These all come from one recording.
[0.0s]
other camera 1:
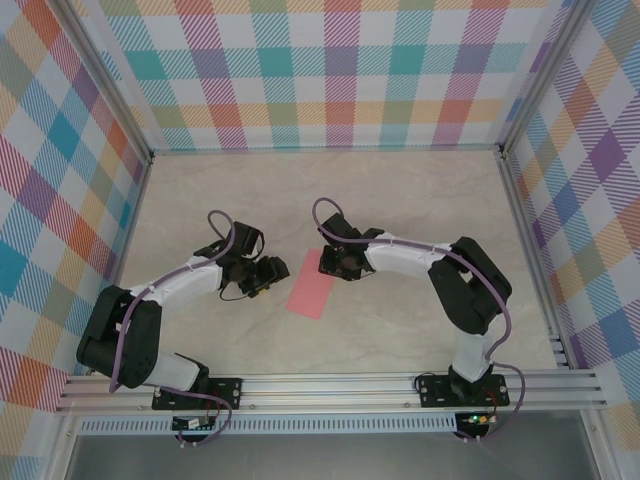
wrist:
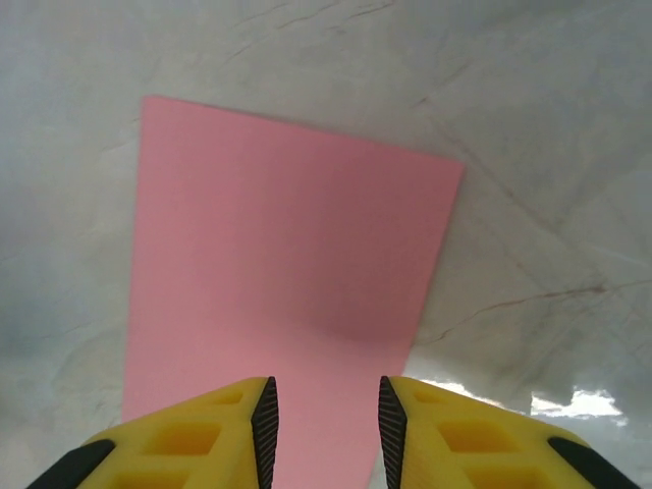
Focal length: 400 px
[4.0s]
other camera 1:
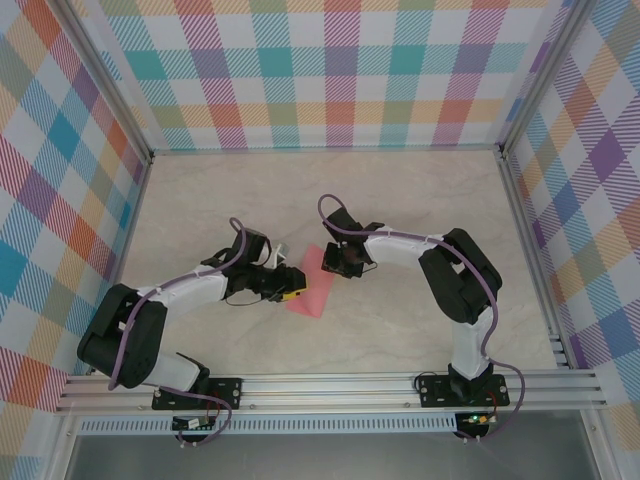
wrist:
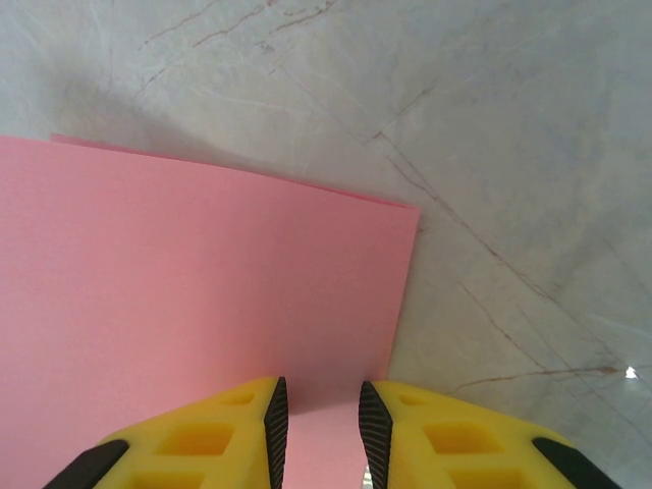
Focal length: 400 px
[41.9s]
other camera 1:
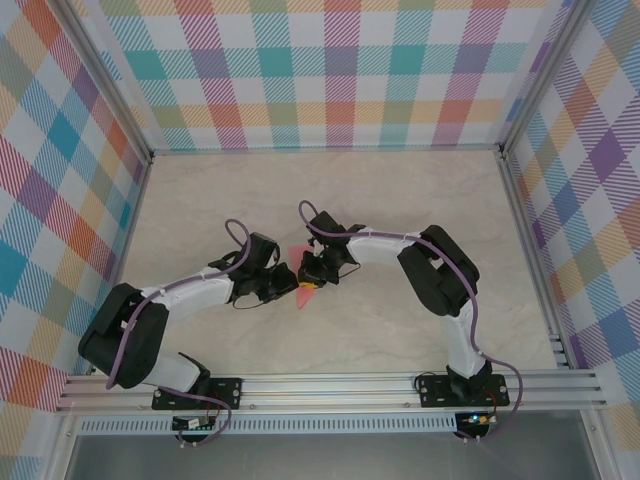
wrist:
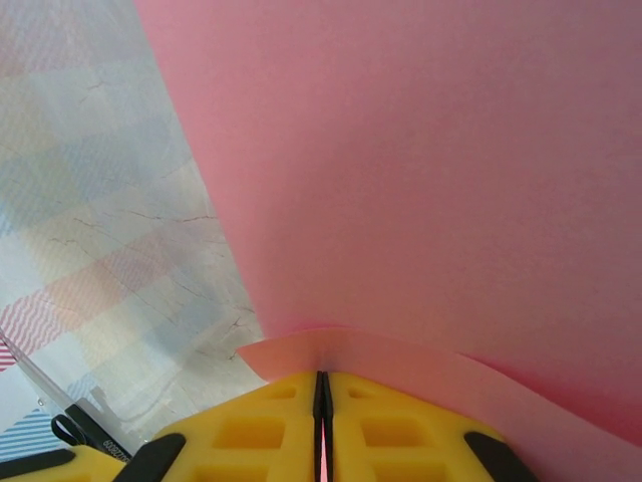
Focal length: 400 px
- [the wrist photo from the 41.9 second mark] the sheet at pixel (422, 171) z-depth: 5.5 cm
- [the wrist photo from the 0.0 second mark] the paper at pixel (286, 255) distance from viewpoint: 11.5 cm
